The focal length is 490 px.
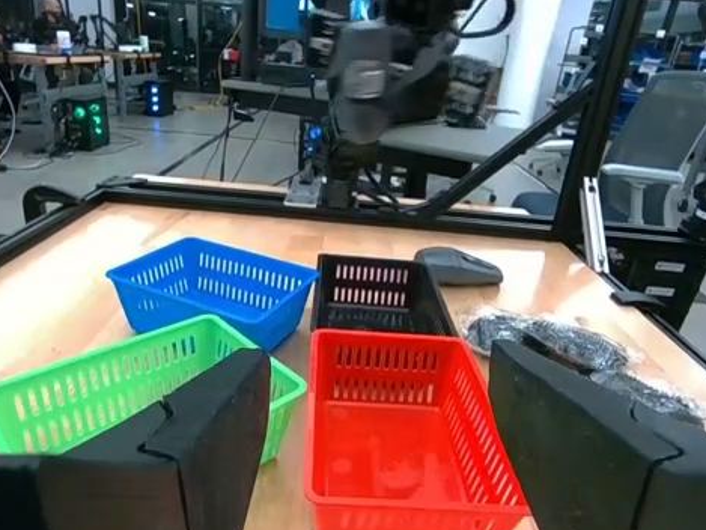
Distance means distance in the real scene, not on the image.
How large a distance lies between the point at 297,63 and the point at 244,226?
814 mm

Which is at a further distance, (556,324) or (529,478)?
(556,324)

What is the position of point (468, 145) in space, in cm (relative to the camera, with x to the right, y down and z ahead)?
(28.1, -29.2, 120.4)

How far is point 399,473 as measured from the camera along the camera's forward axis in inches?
12.38

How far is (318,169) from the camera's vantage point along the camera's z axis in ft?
2.517

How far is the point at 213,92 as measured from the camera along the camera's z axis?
449.3 cm

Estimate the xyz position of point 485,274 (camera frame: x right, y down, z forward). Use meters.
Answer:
(0.161, 0.012, 0.602)

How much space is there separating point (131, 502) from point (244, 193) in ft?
2.586

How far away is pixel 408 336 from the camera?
35.6cm

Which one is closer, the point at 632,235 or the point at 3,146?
the point at 632,235

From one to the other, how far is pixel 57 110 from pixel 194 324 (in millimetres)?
3883

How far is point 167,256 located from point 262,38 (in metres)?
1.045

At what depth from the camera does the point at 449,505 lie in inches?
9.52

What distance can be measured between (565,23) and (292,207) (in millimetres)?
3779

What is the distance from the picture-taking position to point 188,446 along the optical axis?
0.060 meters

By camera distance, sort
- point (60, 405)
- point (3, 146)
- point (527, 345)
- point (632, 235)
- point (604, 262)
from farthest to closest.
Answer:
1. point (3, 146)
2. point (632, 235)
3. point (604, 262)
4. point (527, 345)
5. point (60, 405)

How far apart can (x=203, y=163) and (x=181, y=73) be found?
5.285 ft

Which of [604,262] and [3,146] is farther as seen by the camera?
[3,146]

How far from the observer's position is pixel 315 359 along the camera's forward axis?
1.070 ft

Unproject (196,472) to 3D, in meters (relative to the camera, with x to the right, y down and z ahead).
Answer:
(-0.021, 0.027, 0.062)

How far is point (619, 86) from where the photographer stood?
0.716 m

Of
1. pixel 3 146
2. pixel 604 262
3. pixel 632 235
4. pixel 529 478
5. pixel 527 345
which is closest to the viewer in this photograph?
pixel 529 478

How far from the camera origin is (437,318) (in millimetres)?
438
